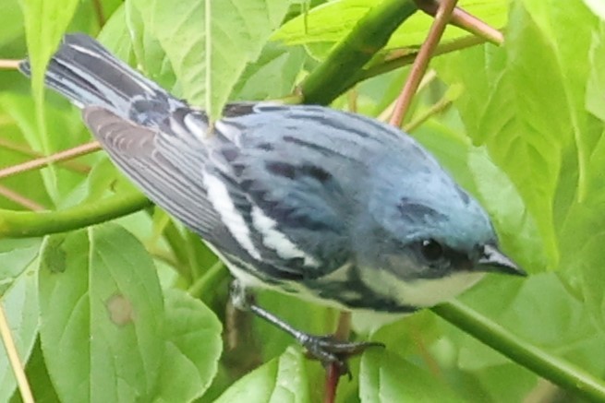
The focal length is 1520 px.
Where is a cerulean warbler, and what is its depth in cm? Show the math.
Position in the image: (290, 193)
Endpoints: (20, 67), (519, 274)
Span in pixels = sqrt((519 - 20)**2 + (274 - 67)**2) = 540 px
Actual span ~ 10.8 cm
Distance from the camera = focal length * actual span / span in pixels = 1520 * 10.8 / 540 = 30.4 cm
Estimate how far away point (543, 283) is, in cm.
33.3
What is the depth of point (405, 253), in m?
0.294
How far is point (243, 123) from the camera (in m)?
0.317
